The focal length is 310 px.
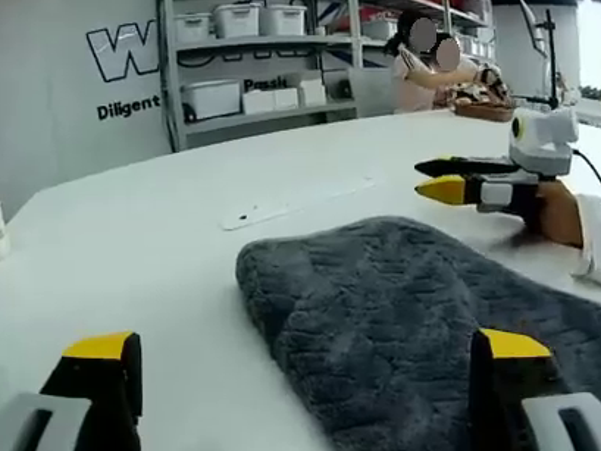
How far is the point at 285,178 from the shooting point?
55.9 centimetres

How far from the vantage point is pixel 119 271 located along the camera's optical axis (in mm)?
310

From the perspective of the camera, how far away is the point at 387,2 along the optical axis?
8.643 ft

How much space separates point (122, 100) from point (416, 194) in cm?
245.1

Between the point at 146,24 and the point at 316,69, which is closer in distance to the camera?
the point at 146,24

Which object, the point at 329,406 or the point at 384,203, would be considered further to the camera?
the point at 384,203

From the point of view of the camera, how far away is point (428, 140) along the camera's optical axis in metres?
0.781

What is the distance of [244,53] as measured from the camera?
7.977 feet

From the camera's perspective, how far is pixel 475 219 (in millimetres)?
351

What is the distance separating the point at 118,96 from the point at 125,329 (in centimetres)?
246.8

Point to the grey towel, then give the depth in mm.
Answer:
(444, 318), 177 mm

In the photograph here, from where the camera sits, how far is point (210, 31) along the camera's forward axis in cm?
187.7

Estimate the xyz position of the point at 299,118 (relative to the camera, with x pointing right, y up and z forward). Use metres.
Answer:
(-0.015, 1.027, 2.864)

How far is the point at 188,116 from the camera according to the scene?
2.127 m

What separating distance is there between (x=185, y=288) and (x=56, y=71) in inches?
100.09

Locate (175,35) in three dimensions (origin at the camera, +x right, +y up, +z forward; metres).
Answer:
(-0.859, 1.267, 1.702)

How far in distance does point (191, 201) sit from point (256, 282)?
0.312m

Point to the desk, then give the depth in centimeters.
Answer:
[143,273], 30.3 centimeters

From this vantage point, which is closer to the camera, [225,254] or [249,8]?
[225,254]
